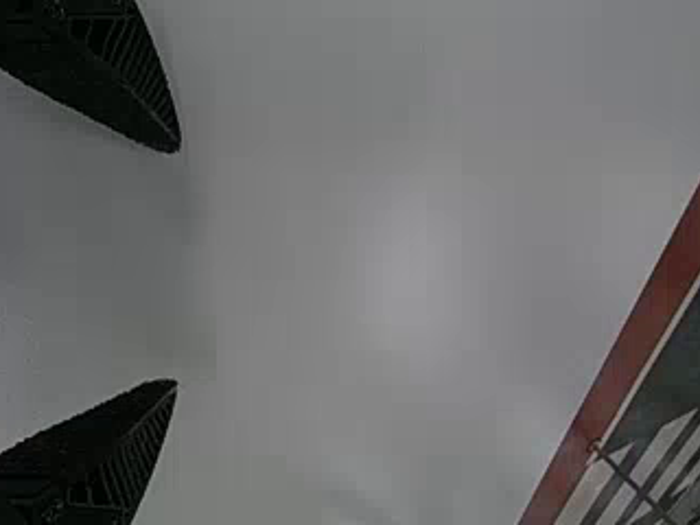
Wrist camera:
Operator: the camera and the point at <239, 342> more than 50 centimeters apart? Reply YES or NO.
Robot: NO
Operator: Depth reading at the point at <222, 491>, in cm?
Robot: The camera is 30.5 centimeters from the point at <222, 491>.
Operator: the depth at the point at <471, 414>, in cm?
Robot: I'd estimate 40.4 centimeters.
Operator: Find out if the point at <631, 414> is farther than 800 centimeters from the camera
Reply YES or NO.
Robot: NO
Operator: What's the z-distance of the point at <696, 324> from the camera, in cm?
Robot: Depth: 285.3 centimeters.
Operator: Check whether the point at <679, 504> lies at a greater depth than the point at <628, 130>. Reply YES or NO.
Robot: YES
